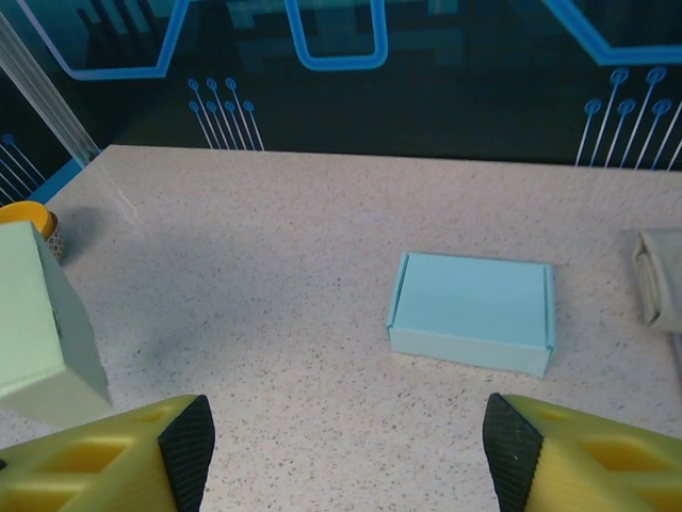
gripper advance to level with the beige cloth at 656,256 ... 11 in
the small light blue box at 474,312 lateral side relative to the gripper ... right
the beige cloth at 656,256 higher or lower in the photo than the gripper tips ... higher
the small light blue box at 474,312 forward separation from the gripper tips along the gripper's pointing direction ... 11 in
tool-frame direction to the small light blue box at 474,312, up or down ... down
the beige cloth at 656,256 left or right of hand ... right
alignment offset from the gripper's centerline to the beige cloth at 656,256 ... right by 12 in and down by 4 in
